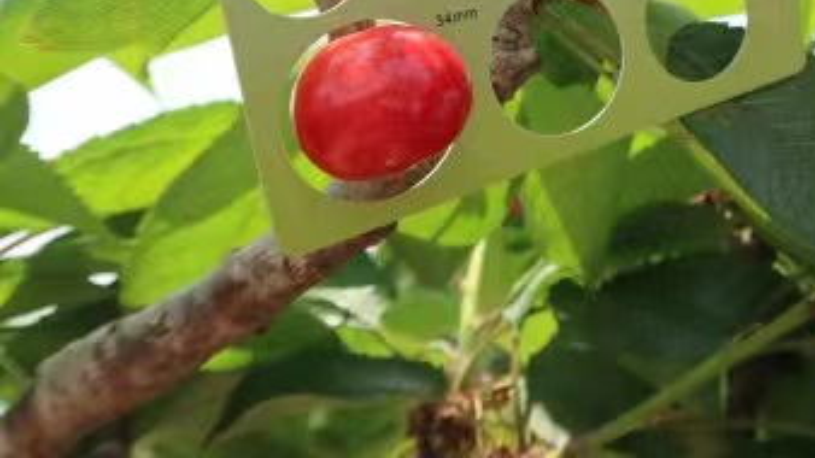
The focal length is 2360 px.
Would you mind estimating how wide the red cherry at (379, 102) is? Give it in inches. 1.3 inches
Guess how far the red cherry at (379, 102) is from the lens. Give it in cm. 43.3 centimeters
